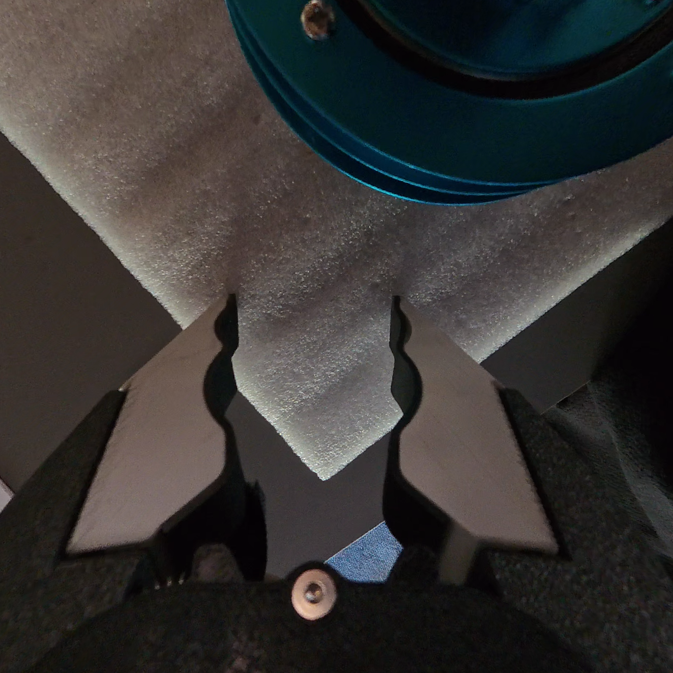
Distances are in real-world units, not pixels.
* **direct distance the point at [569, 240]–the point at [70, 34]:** 19.4 cm
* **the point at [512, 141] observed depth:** 8.0 cm
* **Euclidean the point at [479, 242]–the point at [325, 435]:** 9.8 cm
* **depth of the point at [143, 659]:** 4.5 cm
